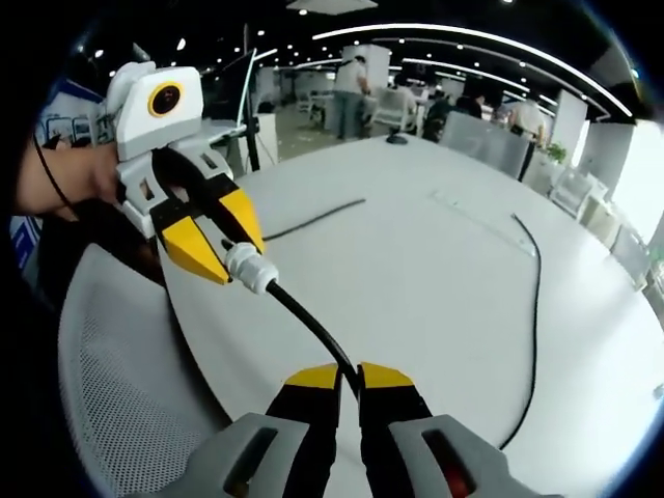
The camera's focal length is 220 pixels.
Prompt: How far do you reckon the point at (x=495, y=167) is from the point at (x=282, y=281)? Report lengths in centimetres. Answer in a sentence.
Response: The straight-line distance between the point at (x=495, y=167) and the point at (x=282, y=281) is 106.3 cm.

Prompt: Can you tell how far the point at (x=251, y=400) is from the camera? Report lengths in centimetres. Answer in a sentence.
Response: The camera sees the point at (x=251, y=400) at a depth of 18.5 cm.

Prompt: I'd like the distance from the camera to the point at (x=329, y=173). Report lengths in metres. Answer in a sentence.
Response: The range from the camera to the point at (x=329, y=173) is 0.569 m.

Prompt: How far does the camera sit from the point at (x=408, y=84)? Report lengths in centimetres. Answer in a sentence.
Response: The distance from the camera to the point at (x=408, y=84) is 255.1 cm.

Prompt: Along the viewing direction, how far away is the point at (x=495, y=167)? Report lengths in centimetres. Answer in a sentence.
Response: Relative to the camera, the point at (x=495, y=167) sits at a depth of 79.6 cm.

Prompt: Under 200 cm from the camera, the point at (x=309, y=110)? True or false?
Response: false

